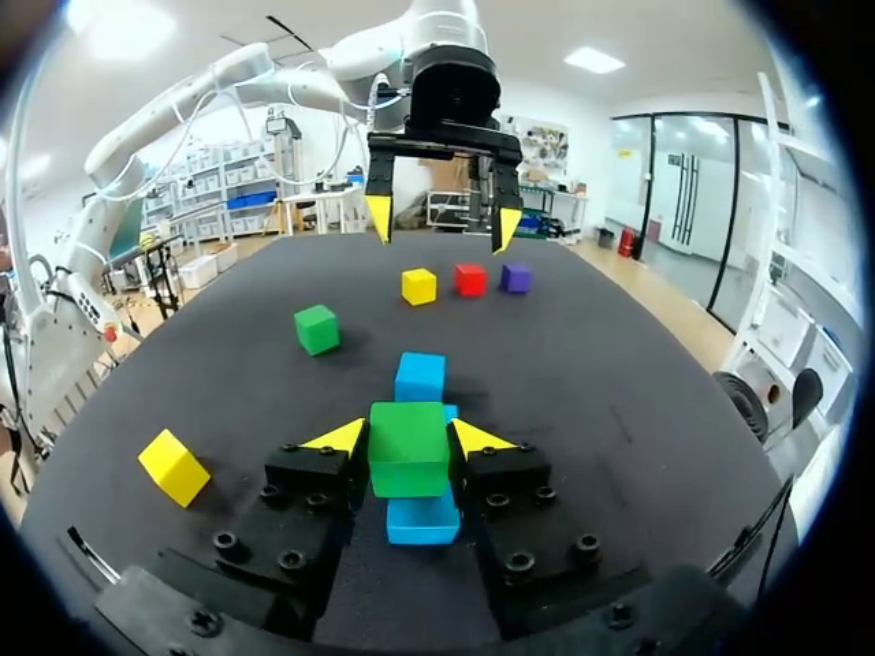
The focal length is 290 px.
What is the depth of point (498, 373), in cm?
22.5
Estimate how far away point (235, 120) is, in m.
3.146
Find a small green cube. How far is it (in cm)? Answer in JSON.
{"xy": [408, 447], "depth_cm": 9.5}
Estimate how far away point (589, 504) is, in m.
0.117
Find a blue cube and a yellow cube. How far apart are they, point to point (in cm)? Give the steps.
Blue cube: pixel (420, 375), depth ≈ 18.0 cm
Yellow cube: pixel (417, 280), depth ≈ 31.6 cm
Difference across the image ≈ 7.6 cm
Depth difference = 31.6 - 18.0 = 13.6 cm
Straight-line distance = √(difference across the image² + depth difference²) = √(7.6² + 13.6²) = 15.6 cm
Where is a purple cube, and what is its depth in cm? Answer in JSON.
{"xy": [514, 274], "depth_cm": 35.2}
